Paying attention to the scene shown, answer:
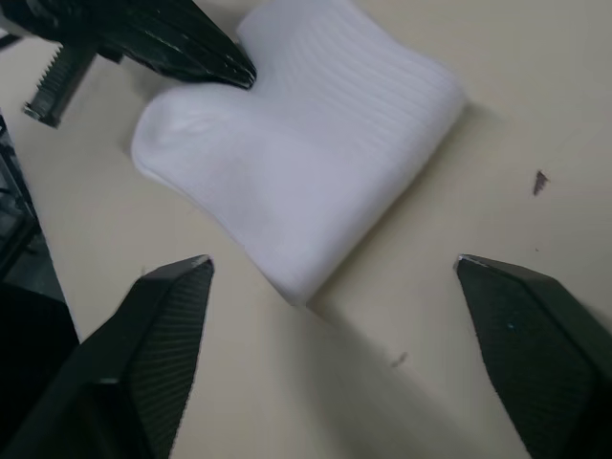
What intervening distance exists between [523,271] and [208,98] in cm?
12.7

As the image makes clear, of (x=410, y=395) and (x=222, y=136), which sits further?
(x=222, y=136)

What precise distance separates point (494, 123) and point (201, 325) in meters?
0.10

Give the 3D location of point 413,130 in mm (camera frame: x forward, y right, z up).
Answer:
(111, 32, 29)

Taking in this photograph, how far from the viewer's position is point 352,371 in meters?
0.11

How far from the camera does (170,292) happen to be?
73 mm

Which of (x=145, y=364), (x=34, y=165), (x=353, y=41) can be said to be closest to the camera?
(x=145, y=364)

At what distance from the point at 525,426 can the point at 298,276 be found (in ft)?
0.21

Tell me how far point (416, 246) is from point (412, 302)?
0.056 ft

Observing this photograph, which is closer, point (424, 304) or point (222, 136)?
point (424, 304)

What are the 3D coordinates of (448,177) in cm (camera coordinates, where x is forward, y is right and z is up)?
(11.6, 4.5, 1.5)

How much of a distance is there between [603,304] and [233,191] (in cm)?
11.0

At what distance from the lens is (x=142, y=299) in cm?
6.9

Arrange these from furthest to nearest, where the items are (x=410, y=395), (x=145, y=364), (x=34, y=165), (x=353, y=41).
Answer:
(x=34, y=165) > (x=353, y=41) > (x=410, y=395) > (x=145, y=364)

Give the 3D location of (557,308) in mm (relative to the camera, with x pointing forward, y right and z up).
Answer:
(66, 45, -15)

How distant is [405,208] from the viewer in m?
0.12

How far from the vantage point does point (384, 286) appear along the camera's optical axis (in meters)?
0.11

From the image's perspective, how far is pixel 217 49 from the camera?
0.482ft

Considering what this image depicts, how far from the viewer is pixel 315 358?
0.12m

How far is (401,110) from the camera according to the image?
115 millimetres

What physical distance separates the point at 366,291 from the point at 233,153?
68mm

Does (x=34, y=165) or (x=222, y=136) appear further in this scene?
(x=34, y=165)

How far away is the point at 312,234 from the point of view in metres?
0.11
